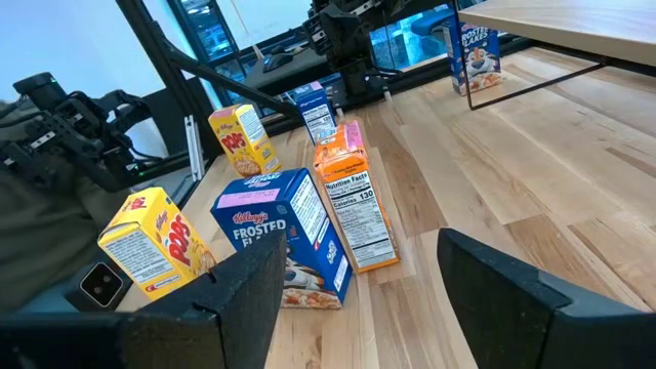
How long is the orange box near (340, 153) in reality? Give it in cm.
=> 13.1
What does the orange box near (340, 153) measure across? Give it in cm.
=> 3.8
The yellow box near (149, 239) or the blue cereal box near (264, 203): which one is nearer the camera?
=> blue cereal box
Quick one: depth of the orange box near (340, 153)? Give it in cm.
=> 26.2
